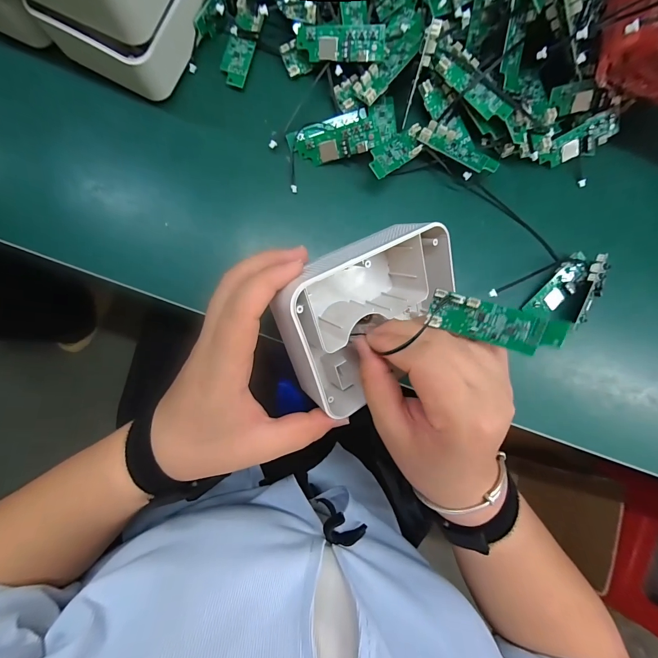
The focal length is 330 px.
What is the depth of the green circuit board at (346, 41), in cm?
26.2
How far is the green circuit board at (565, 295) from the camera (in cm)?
29.0
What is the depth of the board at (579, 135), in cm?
28.5
